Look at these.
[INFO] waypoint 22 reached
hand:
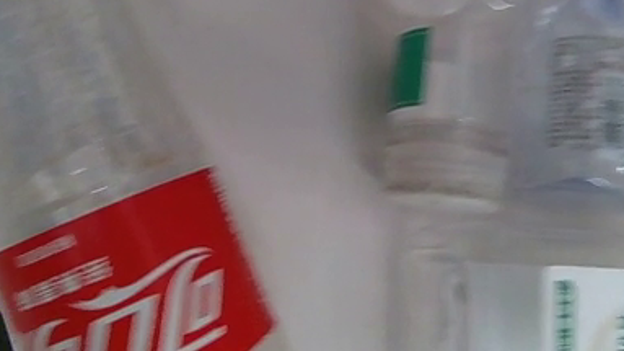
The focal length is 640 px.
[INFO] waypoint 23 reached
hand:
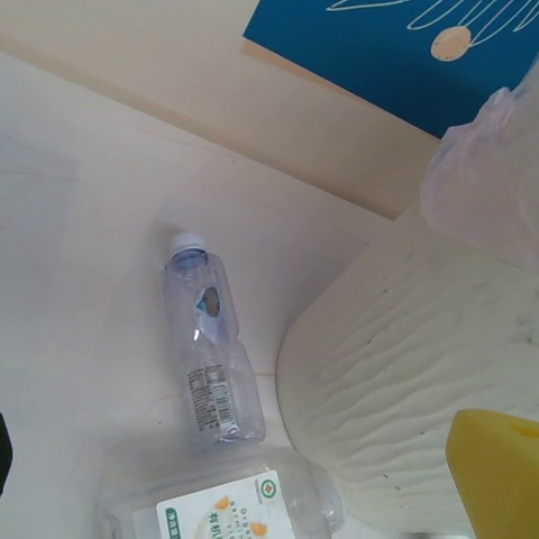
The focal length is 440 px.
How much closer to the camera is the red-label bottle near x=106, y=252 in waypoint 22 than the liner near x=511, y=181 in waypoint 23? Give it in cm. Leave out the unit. 6.9
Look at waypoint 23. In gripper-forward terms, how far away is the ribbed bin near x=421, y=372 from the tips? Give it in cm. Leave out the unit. 13.8
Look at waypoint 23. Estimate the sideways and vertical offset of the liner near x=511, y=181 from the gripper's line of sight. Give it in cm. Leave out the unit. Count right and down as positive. (+13.7, -1.9)
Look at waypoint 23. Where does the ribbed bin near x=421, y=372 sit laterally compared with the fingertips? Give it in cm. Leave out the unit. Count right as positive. +11.6
